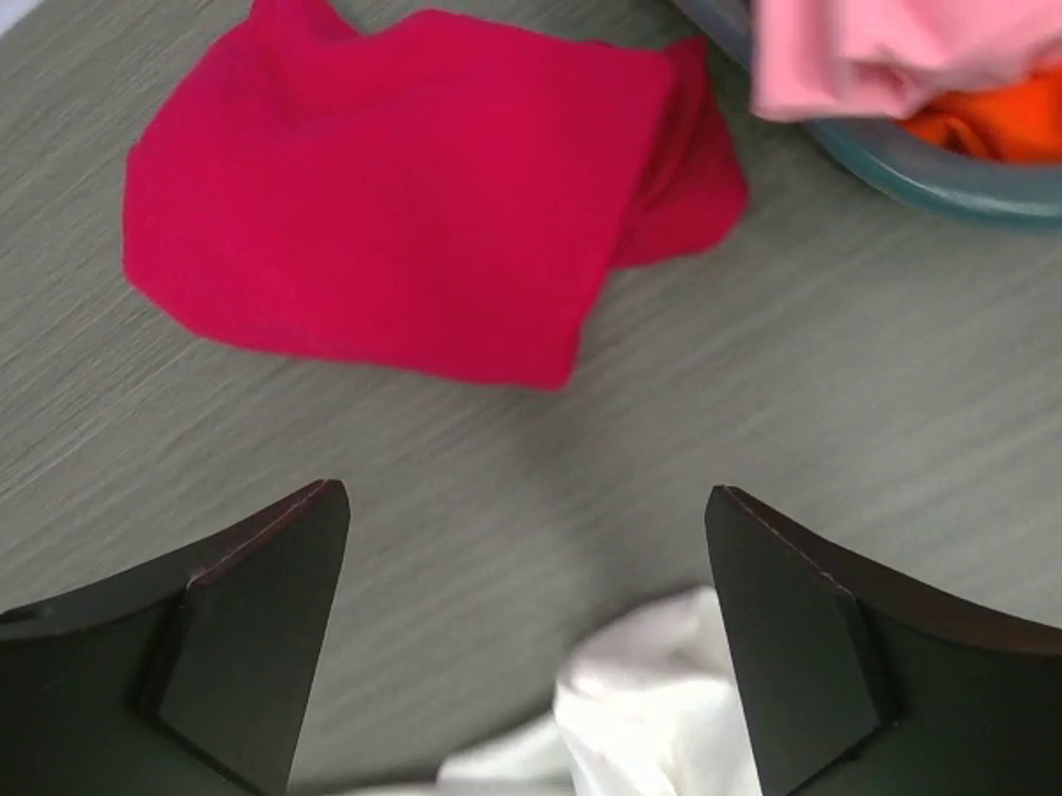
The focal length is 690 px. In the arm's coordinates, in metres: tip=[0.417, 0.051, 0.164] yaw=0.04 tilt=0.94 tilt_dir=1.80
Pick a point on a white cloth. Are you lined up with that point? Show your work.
White cloth: pixel (640, 761)
Spot straight below the gripper: (614, 480)
Gap right in the image ≈ 0.015 m
Gap up in the image ≈ -0.098 m
Image right, in the arm's axes = (cos(yaw), sin(yaw)) = (cos(0.04), sin(0.04)) = (0.999, 0.040)
Image up, in the arm's axes = (-sin(yaw), cos(yaw)) = (-0.040, 0.999)
Move = gap right · image right + gap up · image up = 0.015 · (0.999, 0.040) + (-0.098) · (-0.040, 0.999) = (0.019, -0.097) m
New position = tip + move = (0.417, 0.051) + (0.019, -0.097) = (0.436, -0.046) m
Distance to move = √(0.019² + (-0.097)²) = 0.099 m
Lined up (within 0.02 m)? 0.099 ≥ 0.02, so no
